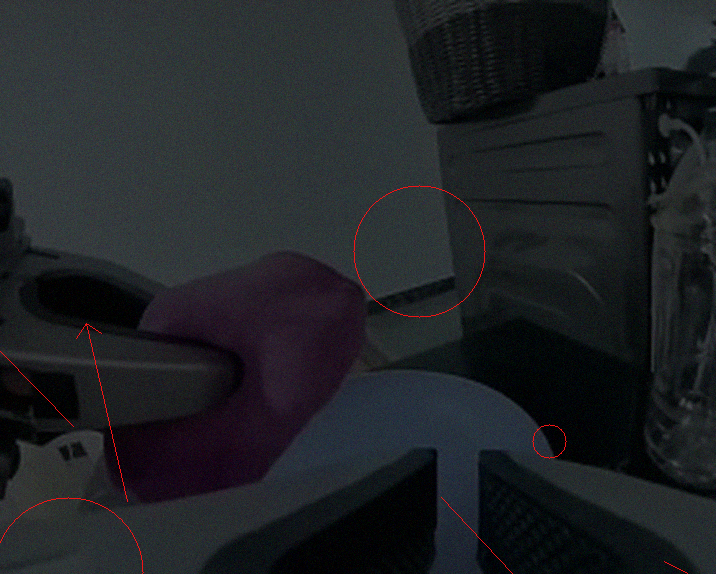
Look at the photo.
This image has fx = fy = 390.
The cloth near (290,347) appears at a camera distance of 15.7 cm.
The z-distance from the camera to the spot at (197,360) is 14.8 cm.
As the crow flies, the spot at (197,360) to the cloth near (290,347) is 3.5 cm.
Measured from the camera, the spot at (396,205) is 214.8 cm away.
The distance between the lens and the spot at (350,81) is 193.4 cm.
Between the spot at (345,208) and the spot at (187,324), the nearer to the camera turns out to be the spot at (187,324).
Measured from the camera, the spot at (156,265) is 186.5 cm away.
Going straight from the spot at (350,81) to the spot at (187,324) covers 208.3 cm.
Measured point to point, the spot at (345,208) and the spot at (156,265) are 96.8 cm apart.
